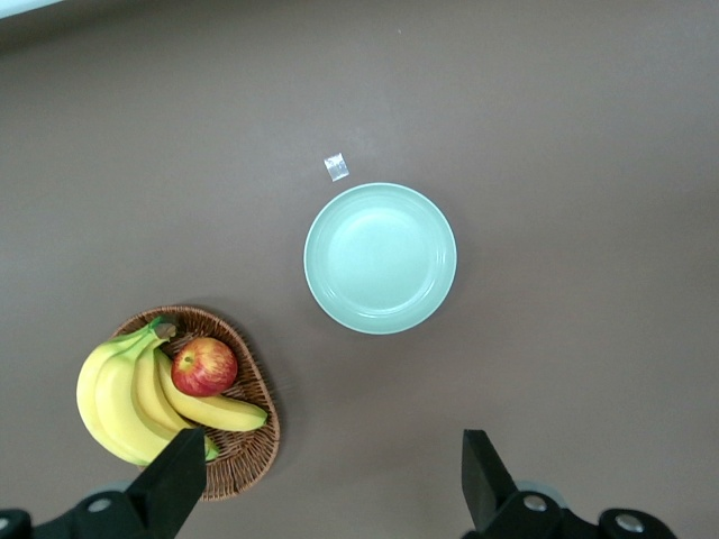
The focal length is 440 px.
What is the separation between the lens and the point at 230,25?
1.776ft

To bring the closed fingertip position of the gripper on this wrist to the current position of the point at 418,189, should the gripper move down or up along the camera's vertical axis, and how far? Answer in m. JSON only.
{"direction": "up", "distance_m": 0.175}

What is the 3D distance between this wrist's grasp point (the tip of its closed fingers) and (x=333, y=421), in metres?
0.48

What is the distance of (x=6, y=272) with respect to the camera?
0.57 m

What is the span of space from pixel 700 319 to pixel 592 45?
0.41 metres

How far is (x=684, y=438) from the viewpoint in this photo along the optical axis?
638mm

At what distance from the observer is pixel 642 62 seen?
56.5 cm

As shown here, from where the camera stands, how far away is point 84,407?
0.49m

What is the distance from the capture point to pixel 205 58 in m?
0.55

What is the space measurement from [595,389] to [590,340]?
0.241 feet

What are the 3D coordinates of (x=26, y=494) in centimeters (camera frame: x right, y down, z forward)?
(-47.8, 31.3, 61.5)

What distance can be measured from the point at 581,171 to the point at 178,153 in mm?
533

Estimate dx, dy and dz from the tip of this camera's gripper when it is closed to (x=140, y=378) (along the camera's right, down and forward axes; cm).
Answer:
(-25.3, 6.2, 34.8)

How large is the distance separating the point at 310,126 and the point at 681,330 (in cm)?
59.2

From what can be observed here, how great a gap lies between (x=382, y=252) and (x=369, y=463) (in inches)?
12.07

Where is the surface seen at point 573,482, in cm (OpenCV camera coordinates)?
(31.3, 30.9, 64.1)

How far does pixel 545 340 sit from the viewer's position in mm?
612

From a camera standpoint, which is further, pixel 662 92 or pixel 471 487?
pixel 662 92

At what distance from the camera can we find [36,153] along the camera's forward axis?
55.4 cm

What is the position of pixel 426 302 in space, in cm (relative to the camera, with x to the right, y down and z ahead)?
(8.4, 3.8, 58.2)

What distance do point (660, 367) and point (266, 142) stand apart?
63.6cm

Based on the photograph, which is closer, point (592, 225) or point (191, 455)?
point (191, 455)

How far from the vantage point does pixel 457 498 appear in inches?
25.18

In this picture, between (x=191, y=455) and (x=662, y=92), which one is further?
(x=662, y=92)

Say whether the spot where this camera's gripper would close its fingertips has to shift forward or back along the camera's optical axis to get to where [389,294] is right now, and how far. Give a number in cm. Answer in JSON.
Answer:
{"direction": "forward", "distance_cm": 42.6}
